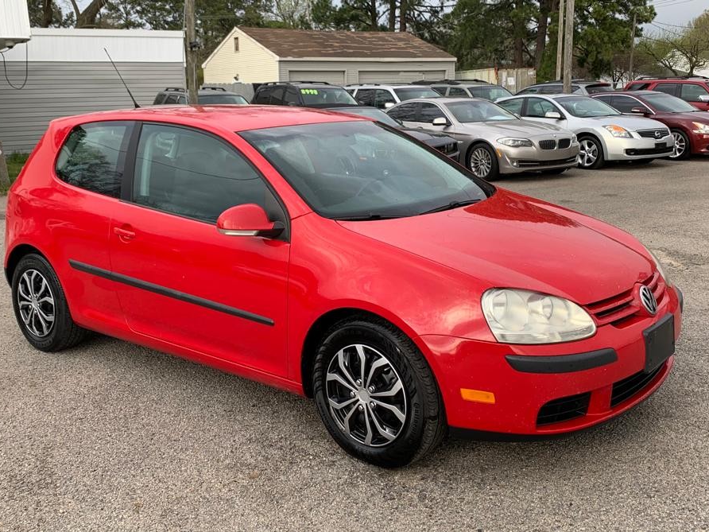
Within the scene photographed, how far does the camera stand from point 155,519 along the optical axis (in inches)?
119

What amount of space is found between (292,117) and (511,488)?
239 cm

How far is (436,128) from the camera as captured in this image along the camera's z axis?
14196 millimetres

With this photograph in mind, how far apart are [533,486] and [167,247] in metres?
2.13

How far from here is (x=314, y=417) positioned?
3932 millimetres

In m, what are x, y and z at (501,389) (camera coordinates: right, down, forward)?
(0.57, 0.48, 3.01)

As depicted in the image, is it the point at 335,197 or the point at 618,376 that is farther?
the point at 335,197

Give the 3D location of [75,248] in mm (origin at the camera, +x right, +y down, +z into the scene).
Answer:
(-1639, -103, 4522)

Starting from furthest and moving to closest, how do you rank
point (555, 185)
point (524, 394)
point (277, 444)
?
point (555, 185) > point (277, 444) > point (524, 394)

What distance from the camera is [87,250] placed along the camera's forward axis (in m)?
4.45

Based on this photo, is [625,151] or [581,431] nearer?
[581,431]

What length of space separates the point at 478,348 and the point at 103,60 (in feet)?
65.9

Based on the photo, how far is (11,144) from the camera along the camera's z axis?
19.9 m

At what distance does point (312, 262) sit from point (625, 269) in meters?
1.40

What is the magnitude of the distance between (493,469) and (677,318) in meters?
1.14

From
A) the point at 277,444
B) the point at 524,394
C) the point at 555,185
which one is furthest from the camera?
the point at 555,185

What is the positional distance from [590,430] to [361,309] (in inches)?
46.3

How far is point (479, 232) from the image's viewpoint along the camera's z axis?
3.56 meters

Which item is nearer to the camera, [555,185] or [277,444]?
[277,444]

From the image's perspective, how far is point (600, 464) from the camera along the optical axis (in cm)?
335

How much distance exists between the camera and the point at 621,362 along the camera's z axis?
10.2ft

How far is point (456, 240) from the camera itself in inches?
135

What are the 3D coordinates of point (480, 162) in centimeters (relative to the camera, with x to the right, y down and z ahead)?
(220, -181, 1352)
